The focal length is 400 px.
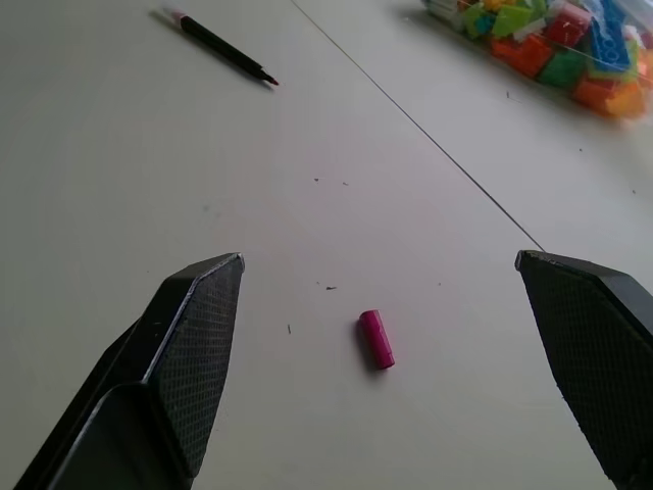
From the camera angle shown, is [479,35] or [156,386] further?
[479,35]

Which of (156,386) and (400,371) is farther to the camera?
(400,371)

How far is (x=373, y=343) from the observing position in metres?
0.21

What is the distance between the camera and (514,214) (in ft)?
1.05

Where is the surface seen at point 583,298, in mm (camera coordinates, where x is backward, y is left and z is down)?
(-75, -50, 10)

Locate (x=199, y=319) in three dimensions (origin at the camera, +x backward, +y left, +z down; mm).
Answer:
(-74, 22, 14)

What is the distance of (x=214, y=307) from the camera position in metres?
0.08

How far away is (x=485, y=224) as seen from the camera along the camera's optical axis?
0.30 m

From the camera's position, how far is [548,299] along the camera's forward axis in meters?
0.09

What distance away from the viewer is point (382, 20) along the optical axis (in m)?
0.47

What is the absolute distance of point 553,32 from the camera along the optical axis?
45.2 centimetres

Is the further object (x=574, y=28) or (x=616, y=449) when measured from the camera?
(x=574, y=28)

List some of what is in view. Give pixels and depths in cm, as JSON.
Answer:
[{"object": "cap", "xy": [377, 338], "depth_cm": 21.1}]

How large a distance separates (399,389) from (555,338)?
13.1 cm

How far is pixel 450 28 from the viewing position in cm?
50.8

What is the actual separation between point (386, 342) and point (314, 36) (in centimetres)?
33.2

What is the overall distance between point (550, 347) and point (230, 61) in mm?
337

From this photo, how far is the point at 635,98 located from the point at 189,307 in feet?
1.88
